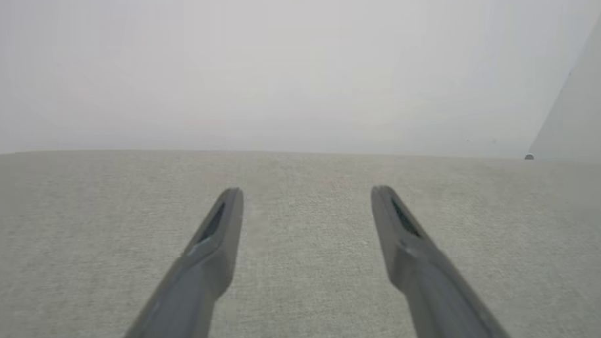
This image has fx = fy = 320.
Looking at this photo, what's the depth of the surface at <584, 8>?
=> about 56.0 cm
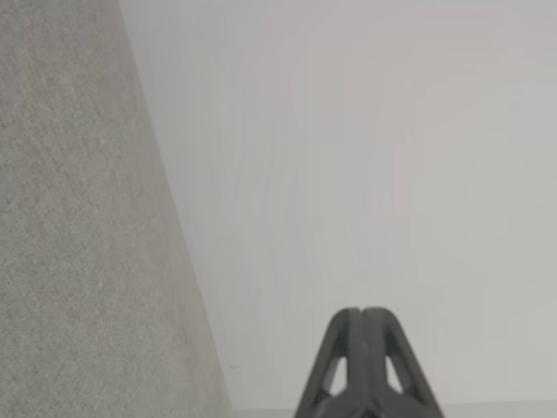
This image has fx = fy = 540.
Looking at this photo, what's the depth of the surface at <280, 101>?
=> about 52.6 cm
